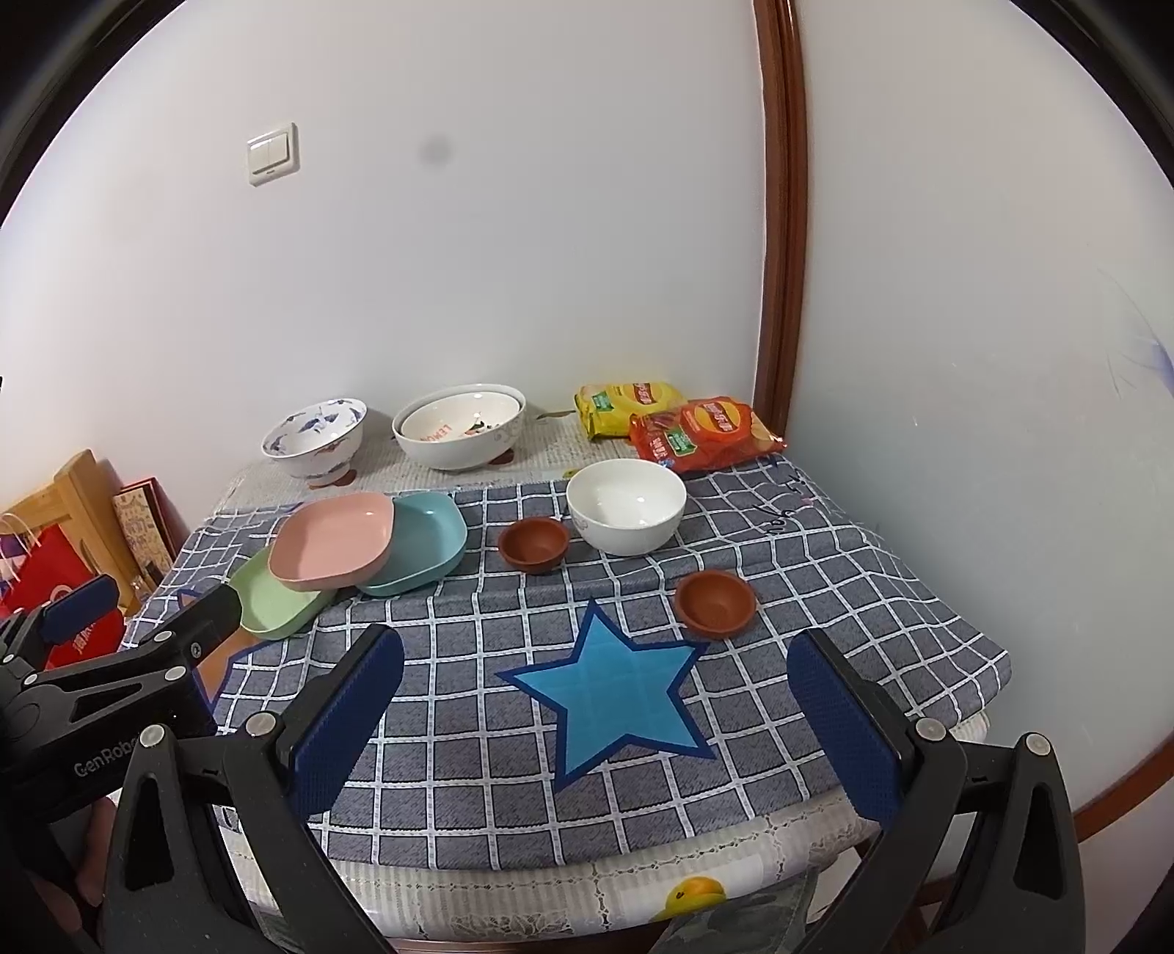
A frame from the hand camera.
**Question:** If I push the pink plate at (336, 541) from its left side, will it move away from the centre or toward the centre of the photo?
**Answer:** Toward the centre

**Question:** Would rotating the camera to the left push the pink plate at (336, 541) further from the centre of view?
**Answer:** No

